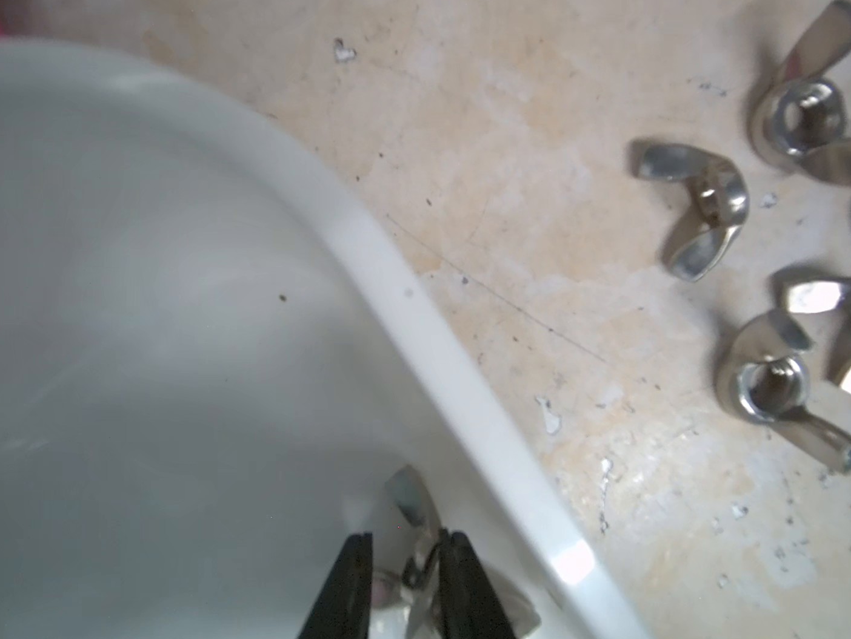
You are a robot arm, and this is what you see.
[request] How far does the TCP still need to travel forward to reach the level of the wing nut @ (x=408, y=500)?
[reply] 0.5 inches
